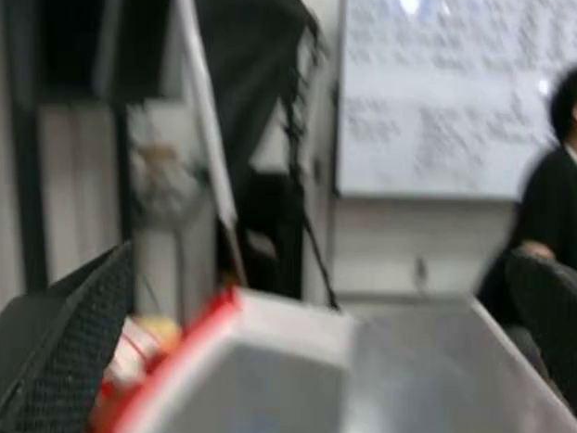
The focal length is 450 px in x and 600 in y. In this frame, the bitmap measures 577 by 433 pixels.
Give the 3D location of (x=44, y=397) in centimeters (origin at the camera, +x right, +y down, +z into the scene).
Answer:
(-4.3, 2.4, 7.7)

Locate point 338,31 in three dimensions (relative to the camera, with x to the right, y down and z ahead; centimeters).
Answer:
(25.9, -72.9, 239.8)

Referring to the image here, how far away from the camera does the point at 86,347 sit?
93 mm

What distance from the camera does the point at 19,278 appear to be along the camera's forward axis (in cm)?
94.3

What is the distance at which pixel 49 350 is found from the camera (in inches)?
3.12

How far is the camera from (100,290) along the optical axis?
3.96 inches

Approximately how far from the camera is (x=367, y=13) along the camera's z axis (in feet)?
7.743

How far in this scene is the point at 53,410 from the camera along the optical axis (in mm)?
80

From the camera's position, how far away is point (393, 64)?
2453 millimetres

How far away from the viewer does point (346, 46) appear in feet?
7.769

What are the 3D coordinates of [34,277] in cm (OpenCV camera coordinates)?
(-52.9, 9.6, 92.0)

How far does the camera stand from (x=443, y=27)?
2.429 meters
